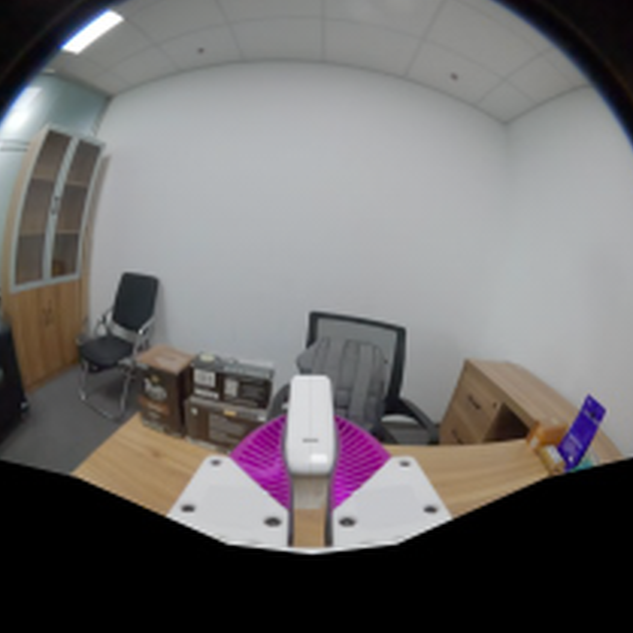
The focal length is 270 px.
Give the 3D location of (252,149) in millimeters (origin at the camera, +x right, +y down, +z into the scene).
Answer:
(-379, -1001, 1332)

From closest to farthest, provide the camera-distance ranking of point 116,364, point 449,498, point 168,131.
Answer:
point 449,498, point 116,364, point 168,131

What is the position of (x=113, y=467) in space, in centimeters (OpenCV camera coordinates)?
(-32.1, 24.3, 26.5)

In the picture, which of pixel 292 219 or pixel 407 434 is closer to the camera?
pixel 292 219

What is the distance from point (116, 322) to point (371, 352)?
162.5cm

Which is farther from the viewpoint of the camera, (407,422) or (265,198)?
(407,422)

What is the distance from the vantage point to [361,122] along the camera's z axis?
1.283 meters

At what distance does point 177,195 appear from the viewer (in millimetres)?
1393

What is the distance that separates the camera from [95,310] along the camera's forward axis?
1.551m

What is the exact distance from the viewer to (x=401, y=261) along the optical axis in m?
1.472

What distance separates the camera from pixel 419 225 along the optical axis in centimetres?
142.2

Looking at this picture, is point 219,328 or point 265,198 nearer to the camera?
point 265,198

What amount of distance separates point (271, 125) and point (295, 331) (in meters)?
1.294

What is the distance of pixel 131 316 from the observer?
142.1 centimetres

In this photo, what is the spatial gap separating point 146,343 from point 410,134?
2.226m

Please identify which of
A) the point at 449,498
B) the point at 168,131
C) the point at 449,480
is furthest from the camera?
the point at 168,131

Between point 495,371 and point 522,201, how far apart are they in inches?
46.12

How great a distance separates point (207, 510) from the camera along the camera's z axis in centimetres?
6.0

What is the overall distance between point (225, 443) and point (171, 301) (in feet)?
4.647

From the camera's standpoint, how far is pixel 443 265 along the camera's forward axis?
1471 mm

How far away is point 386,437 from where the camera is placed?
0.905 metres

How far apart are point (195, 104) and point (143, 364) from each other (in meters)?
1.885

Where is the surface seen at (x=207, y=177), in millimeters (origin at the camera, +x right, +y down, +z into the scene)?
(-669, -858, 1370)
